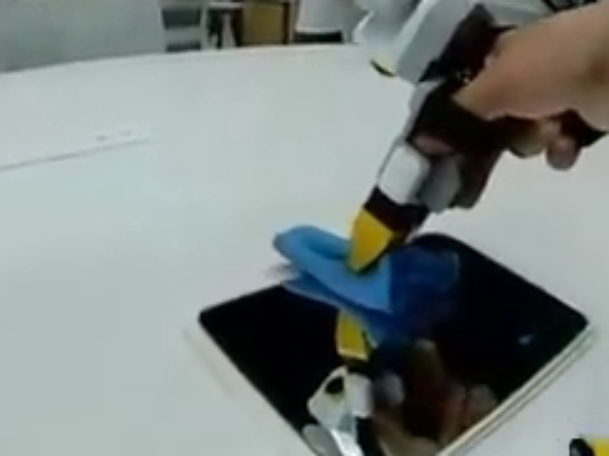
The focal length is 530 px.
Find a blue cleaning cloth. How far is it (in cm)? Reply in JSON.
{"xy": [402, 296], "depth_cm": 31.6}
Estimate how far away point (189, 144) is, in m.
0.65
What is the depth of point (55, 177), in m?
0.55
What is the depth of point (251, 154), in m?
0.62
